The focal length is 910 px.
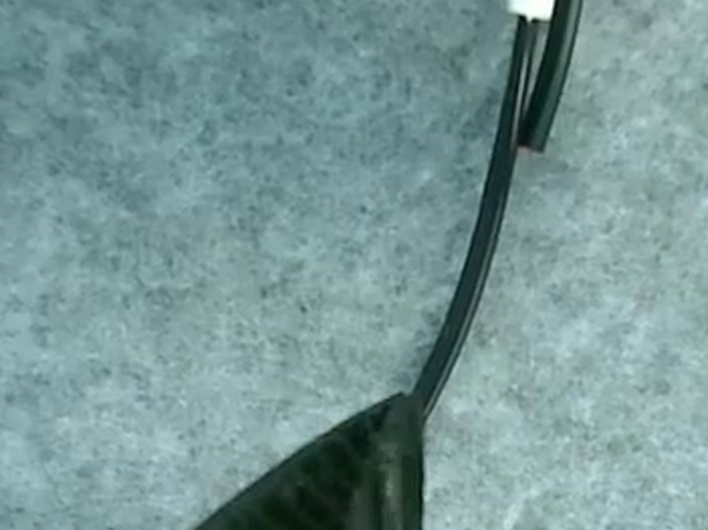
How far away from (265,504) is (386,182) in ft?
0.240

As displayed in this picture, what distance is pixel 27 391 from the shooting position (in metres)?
0.180

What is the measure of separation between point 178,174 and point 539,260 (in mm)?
66

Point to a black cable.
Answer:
(481,244)

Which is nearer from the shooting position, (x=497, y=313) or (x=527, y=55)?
(x=527, y=55)

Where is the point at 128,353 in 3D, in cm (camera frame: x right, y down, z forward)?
(-4.1, 1.6, 17.5)

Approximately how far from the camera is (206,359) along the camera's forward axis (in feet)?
0.568

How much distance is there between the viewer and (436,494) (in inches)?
6.80

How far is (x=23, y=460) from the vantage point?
0.183 m

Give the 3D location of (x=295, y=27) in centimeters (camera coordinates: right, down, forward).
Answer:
(-1.0, -4.1, 15.9)

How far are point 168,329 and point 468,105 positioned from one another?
6.8cm

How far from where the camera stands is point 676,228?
0.517ft

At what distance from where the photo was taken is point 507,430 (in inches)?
6.65

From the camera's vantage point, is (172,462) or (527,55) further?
(172,462)

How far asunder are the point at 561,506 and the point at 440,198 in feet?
0.209

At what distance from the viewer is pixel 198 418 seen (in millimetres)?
176

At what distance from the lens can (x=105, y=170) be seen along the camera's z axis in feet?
0.553
